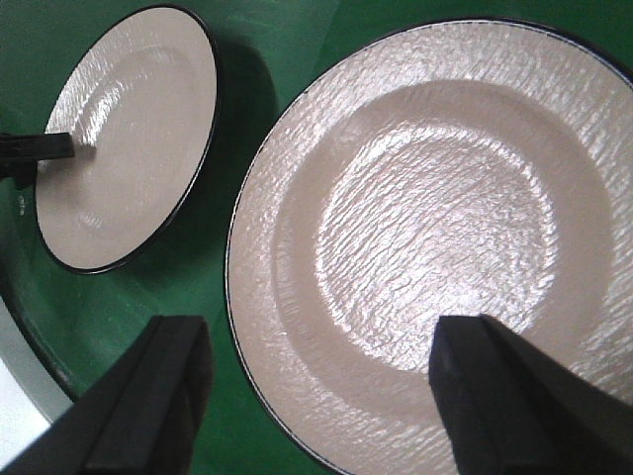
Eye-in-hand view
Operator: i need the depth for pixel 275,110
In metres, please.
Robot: 0.353m.
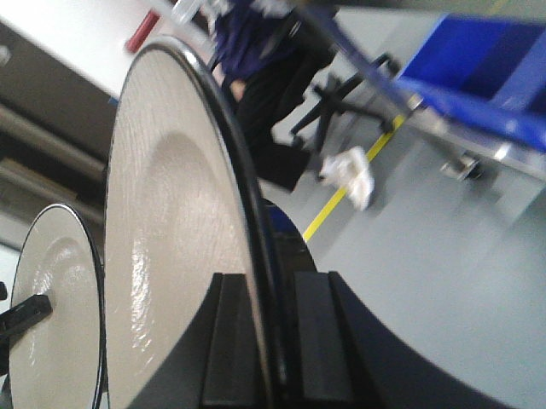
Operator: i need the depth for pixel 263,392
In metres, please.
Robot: 0.077m.
